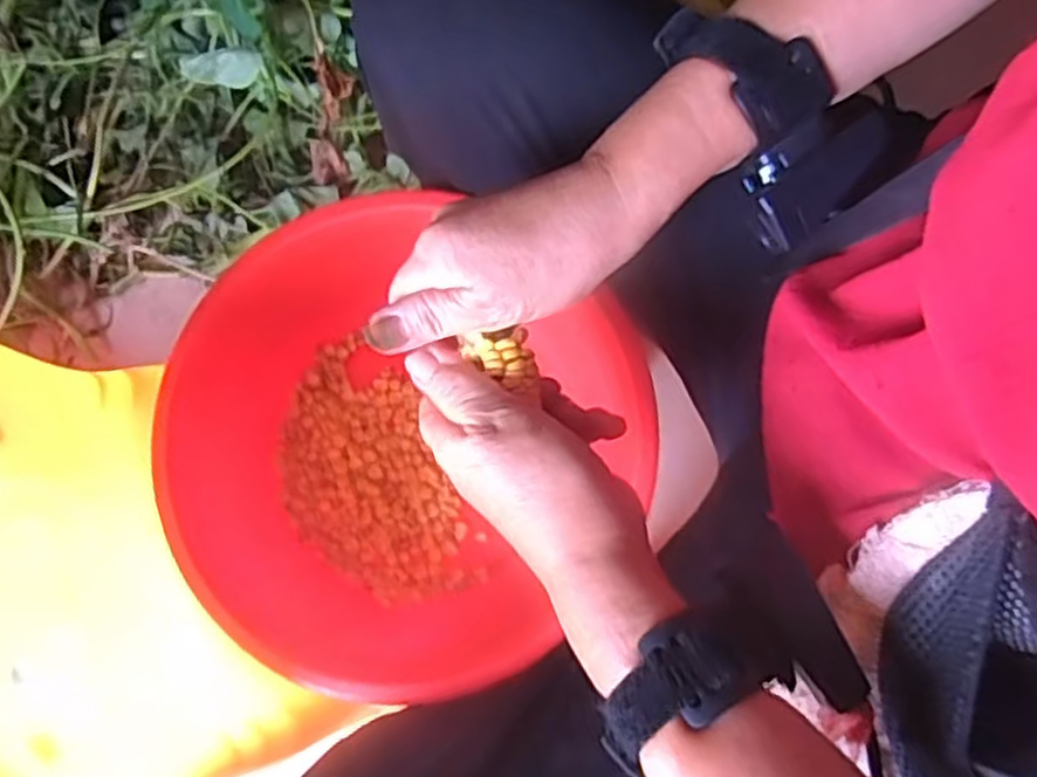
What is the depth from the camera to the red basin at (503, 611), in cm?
49.8
